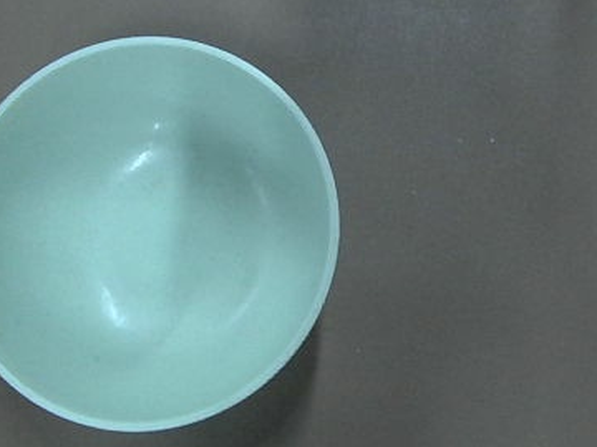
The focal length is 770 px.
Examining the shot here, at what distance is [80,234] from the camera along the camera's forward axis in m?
0.308

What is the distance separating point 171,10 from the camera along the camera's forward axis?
327 millimetres

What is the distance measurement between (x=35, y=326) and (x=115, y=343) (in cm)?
3.1

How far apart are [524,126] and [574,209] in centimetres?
3.9

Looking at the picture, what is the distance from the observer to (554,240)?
0.302 meters

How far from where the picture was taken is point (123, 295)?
308 millimetres

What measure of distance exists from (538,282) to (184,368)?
141 mm

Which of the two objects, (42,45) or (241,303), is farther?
(42,45)

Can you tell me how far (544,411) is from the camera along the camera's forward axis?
0.965ft

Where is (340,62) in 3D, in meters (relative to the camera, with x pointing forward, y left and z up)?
(0.318, -0.018, 0.068)

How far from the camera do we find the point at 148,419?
25.2cm

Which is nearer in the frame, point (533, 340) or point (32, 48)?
point (533, 340)

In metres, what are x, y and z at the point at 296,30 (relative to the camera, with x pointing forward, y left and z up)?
(0.322, 0.001, 0.082)

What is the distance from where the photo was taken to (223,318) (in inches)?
11.94

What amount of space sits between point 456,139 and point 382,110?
0.033m

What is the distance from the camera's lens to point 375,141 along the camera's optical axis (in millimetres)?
313

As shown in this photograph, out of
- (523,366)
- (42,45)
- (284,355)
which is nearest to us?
(284,355)

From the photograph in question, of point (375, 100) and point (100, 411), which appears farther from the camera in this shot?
point (375, 100)

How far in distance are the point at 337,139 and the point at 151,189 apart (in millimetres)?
79

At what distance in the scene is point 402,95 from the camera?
0.315 meters

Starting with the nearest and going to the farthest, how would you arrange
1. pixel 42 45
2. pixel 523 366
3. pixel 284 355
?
1. pixel 284 355
2. pixel 523 366
3. pixel 42 45

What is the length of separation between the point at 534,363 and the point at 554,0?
14.8 centimetres

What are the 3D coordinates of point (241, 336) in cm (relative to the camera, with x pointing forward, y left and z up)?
(29.3, 2.2, -4.3)
